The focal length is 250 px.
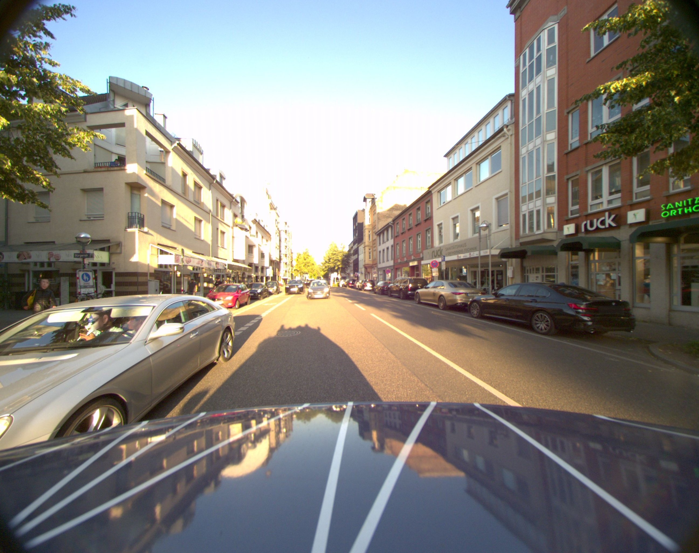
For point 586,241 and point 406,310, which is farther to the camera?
point 406,310

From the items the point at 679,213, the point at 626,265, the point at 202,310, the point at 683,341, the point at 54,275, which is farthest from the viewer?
the point at 54,275

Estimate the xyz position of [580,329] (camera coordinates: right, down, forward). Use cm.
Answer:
(556, 122, 594)

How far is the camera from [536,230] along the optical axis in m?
12.9

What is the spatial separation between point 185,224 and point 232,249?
384 inches

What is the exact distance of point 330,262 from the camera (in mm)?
68183

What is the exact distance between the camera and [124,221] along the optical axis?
12.8m

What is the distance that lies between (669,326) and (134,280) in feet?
70.7

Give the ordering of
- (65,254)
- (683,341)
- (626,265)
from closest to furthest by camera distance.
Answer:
(683,341) < (626,265) < (65,254)

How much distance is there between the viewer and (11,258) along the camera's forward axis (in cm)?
1210

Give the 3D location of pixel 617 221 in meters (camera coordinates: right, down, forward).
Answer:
(9.46, -2.03, 8.70)

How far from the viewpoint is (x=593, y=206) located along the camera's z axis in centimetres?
958

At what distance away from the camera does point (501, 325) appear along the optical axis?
8881mm

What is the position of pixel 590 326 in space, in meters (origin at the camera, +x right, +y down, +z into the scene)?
(5.63, 1.10, 5.78)

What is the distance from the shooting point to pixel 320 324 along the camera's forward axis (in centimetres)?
880

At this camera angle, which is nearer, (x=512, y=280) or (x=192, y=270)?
(x=512, y=280)

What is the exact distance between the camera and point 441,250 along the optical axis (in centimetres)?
1886

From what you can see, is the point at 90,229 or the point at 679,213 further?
the point at 90,229

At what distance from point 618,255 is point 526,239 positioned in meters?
3.62

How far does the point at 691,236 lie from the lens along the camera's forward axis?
7.08m

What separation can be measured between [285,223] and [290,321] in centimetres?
5673

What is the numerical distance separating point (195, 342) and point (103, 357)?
1.09 m

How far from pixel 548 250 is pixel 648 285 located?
133 inches
